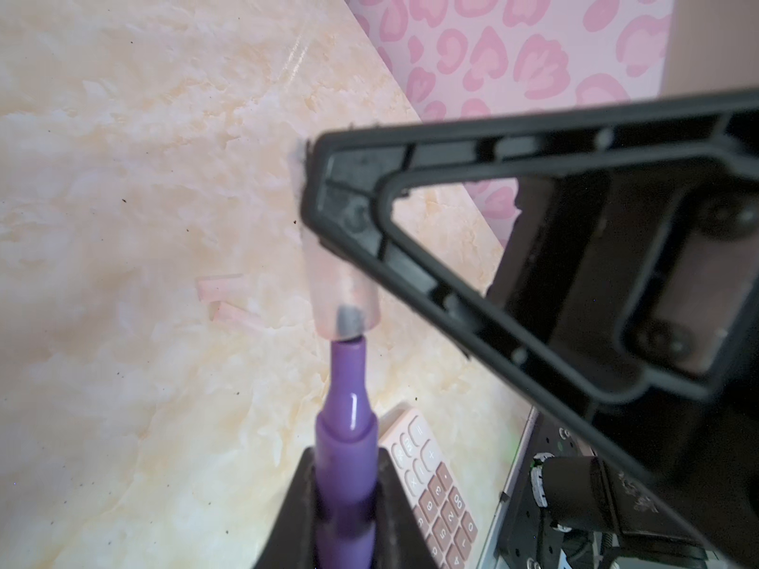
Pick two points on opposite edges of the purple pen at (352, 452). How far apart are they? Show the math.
Actual size ≈ 1.4 cm
Endpoints: (315, 452), (377, 452)
Apparent size = 377 - 315 = 62 px
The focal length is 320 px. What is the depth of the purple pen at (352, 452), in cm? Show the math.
Depth = focal length * actual size / apparent size = 320 * 1.4 / 62 = 7.2 cm
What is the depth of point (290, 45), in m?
0.422
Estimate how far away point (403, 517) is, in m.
0.063
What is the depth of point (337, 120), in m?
0.415
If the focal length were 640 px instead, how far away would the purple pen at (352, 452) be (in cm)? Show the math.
Depth = focal length * actual size / apparent size = 640 * 1.4 / 62 = 14.5 cm
